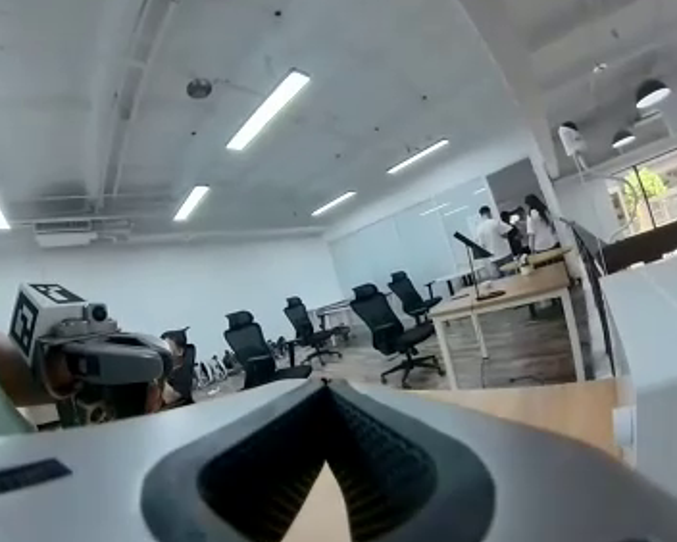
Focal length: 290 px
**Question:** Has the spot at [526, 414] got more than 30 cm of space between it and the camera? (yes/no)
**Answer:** yes

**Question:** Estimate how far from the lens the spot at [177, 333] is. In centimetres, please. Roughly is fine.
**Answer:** 220 cm

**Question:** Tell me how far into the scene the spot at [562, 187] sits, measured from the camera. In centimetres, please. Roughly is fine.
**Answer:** 585 cm

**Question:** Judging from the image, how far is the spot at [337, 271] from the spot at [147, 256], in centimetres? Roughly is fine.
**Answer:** 406 cm

